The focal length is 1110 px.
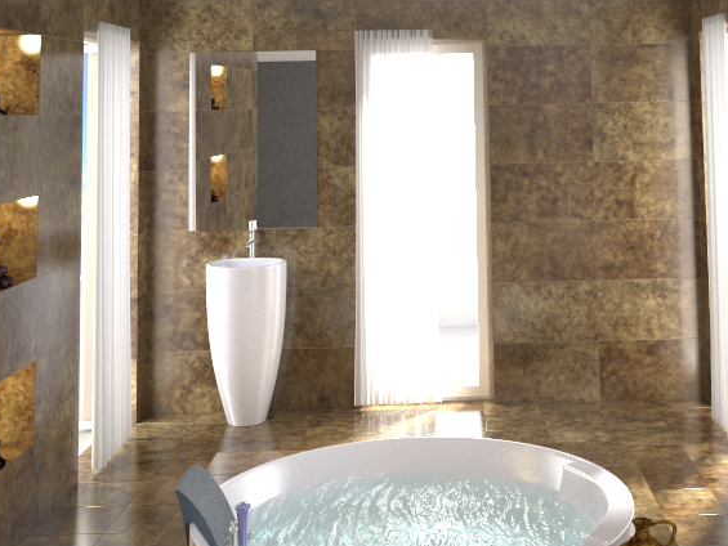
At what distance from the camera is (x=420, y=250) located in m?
6.86

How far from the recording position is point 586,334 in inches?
271

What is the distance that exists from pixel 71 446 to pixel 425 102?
2649 millimetres

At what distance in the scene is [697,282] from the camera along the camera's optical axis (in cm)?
680

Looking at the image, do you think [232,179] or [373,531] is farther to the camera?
[232,179]

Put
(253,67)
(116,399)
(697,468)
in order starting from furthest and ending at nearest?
(253,67) > (116,399) > (697,468)

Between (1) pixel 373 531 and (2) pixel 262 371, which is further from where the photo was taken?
(2) pixel 262 371

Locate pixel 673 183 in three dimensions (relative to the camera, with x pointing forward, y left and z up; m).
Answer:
(6.72, -1.88, 0.52)

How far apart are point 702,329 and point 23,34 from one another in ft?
13.9

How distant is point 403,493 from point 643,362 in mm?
2225

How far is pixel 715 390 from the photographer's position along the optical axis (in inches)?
248

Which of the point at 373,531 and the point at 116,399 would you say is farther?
the point at 116,399

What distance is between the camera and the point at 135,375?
692cm

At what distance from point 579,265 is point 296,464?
2.26 metres

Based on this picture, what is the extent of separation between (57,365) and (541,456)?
7.46ft

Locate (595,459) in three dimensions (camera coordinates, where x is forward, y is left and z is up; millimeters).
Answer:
(5499, -1094, -855)

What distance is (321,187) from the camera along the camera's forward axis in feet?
22.6

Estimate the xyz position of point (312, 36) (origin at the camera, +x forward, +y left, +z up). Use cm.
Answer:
(676, 33, 142)

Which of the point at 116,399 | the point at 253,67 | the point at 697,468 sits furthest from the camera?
the point at 253,67

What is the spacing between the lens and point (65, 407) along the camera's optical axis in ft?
18.8

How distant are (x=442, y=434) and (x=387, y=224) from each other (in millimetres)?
1247

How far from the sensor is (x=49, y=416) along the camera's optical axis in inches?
217

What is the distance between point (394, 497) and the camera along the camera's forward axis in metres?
5.26
